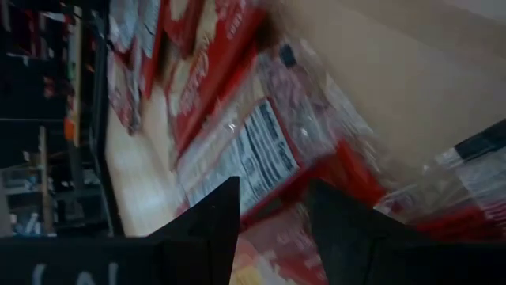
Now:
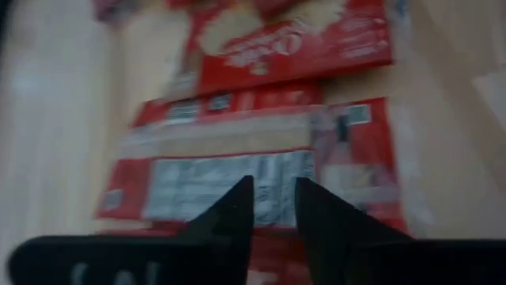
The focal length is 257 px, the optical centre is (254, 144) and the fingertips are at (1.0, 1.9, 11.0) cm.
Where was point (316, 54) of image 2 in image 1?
[219, 55]
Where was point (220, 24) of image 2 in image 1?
[175, 86]
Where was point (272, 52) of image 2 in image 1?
[200, 81]
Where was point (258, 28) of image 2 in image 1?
[190, 68]
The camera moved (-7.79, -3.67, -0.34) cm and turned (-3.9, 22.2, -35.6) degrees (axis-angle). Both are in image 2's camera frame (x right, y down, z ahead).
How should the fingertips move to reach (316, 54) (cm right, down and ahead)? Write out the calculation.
In image 1: (219, 55)
Lens distortion: small
With the camera's turn undone = (219, 55) rotated by (3.9, -22.2, 35.6) degrees = (187, -10)
Parallax in x = 187 - 316 = -129 px
Pixels from centre = 187 - 254 = -67 px
Depth = (focal length * move right - pixels from centre * move ahead) / parallax = (257 * (-7.79) - (-67) * (-0.34)) / (-129) = (-2002.03 - 22.78) / (-129) = -2024.81 / (-129) = 15.7 cm
Right of the camera = (x - centre x) * depth / focal length = (316 - 254) * 15.7 / 257 = 3.8 cm
Down from the camera = (y - centre y) * depth / focal length = (54 - 144) * 15.7 / 257 = -5.5 cm
Offset = (right, down, depth) - fingertips = (3.8, -5.5, 15.7) - (1.0, 1.9, 11.0) = (2.8, -7.4, 4.7) cm
Is that point where the fingertips would close? no
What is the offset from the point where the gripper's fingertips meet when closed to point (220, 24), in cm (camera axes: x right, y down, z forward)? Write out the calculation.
In image 1: (175, 86)
Lens distortion: small
With the camera's turn undone = (175, 86) rotated by (3.9, -22.2, 35.6) degrees = (119, -22)
Parallax in x = 119 - 220 = -101 px
Pixels from centre = 119 - 254 = -135 px
Depth = (focal length * move right - pixels from centre * move ahead) / parallax = (257 * (-7.79) - (-135) * (-0.34)) / (-101) = (-2002.03 - 45.9) / (-101) = -2047.93 / (-101) = 20.3 cm
Right of the camera = (x - centre x) * depth / focal length = (220 - 254) * 20.3 / 257 = -2.7 cm
Down from the camera = (y - centre y) * depth / focal length = (24 - 144) * 20.3 / 257 = -9.5 cm
Offset = (right, down, depth) - fingertips = (-2.7, -9.5, 20.3) - (1.0, 1.9, 11.0) = (-3.7, -11.4, 9.3) cm
Is that point where the fingertips would close? no
